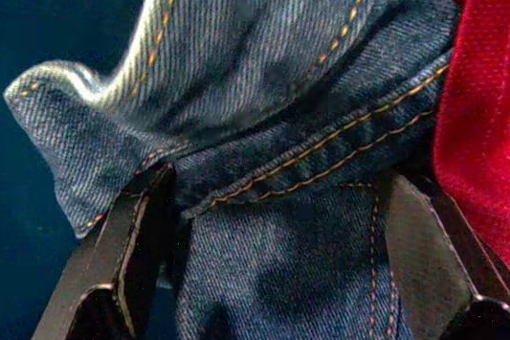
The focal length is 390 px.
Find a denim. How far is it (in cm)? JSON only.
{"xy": [281, 70], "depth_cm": 8.0}
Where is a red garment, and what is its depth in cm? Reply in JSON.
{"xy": [481, 127], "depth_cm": 8.9}
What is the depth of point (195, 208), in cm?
10.2
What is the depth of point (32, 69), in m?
0.08
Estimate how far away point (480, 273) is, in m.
0.07
